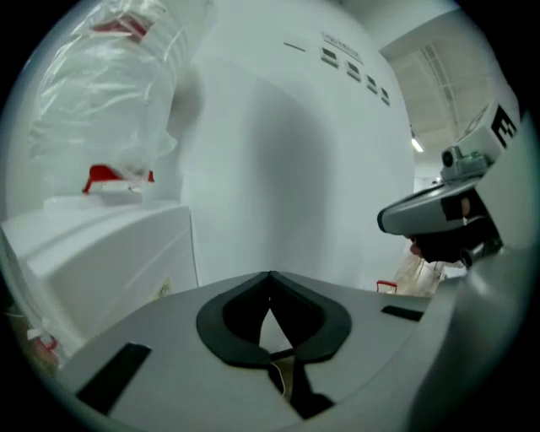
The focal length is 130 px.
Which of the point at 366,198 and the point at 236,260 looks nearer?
the point at 236,260

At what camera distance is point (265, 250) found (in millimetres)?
306

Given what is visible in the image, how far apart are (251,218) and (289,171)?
0.139 metres

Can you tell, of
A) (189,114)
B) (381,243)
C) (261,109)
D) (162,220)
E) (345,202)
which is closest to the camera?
(162,220)

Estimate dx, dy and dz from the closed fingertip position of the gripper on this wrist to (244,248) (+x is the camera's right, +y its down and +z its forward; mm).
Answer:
(-68, 27, 180)

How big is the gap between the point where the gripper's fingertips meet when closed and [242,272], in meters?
0.226

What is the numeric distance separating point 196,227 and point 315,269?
1.159ft

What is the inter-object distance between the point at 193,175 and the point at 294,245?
292 mm

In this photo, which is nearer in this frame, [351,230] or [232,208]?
[232,208]

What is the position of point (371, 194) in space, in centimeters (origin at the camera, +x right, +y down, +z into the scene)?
(36.6, -7.1, 38.3)

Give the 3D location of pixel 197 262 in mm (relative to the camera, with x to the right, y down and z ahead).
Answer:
(-171, 115, 266)

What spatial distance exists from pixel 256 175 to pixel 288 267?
25.8 centimetres

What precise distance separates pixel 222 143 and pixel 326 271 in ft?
1.532

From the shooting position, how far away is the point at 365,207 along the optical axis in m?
0.383

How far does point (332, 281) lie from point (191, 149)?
564 mm

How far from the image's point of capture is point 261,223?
0.291 m

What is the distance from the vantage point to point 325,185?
0.320 m

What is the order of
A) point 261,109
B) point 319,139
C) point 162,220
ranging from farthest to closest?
1. point 319,139
2. point 261,109
3. point 162,220

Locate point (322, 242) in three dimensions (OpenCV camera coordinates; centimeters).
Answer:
(15.5, 8.3, 35.1)

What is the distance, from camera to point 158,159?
0.667ft

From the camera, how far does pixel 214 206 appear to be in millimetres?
256

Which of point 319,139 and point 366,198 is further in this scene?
point 366,198

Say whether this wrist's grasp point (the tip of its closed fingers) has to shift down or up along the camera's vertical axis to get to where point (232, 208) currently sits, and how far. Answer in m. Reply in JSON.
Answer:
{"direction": "up", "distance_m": 0.065}

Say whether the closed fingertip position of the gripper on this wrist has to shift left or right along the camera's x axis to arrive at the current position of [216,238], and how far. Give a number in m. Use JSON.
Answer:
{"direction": "left", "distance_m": 0.127}

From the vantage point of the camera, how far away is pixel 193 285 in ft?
0.805

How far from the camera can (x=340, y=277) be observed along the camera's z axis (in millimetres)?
410

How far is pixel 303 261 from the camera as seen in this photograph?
0.344m
